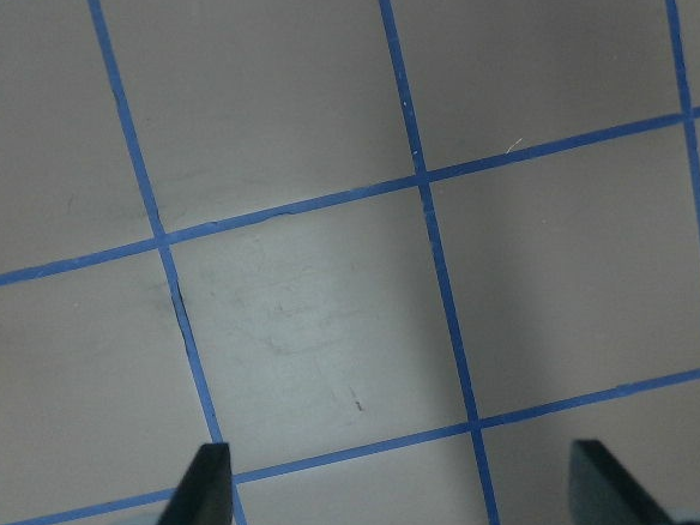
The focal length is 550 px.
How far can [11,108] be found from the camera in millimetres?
483

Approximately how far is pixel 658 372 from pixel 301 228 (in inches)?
14.26

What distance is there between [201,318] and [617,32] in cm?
44.8

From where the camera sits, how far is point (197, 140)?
19.22 inches

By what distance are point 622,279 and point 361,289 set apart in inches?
9.48

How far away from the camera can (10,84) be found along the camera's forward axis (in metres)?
0.48

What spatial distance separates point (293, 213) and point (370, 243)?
7.5 centimetres

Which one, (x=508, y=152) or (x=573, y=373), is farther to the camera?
(x=573, y=373)

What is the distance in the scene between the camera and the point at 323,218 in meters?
0.50

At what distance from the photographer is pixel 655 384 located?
0.52 m

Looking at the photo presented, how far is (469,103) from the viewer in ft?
1.59

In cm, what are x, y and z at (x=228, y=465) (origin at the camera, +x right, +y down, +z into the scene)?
(-3.1, 5.2, 14.3)

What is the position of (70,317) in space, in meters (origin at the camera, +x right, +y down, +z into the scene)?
(-0.257, 0.050, 0.512)

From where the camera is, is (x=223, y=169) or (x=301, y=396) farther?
(x=301, y=396)

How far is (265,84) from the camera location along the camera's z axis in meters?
0.48

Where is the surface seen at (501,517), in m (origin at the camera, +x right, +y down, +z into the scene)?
(0.148, 0.249, 0.545)

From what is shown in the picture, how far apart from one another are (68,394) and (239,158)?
274 mm

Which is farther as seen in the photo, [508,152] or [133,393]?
[133,393]

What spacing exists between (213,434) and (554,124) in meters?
0.42

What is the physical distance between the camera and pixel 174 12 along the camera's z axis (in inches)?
18.54

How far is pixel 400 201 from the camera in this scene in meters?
0.50
